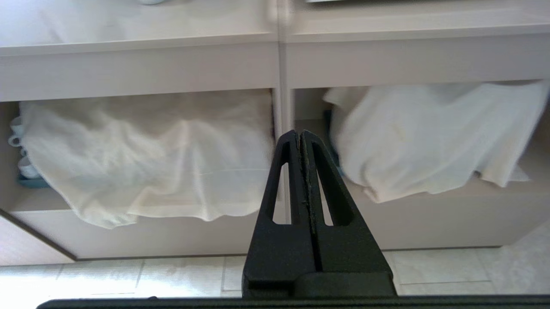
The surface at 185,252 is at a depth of one hundred five centimetres.
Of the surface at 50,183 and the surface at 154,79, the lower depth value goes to the surface at 154,79.
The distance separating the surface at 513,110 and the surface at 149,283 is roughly one hundred twenty-six centimetres.
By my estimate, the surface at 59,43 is forty-three centimetres from the camera.
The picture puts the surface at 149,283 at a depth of one hundred four centimetres.
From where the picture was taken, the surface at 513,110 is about sixty-six centimetres away.
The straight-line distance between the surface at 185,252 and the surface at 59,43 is eighty-three centimetres.
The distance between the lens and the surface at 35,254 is one hundred centimetres.
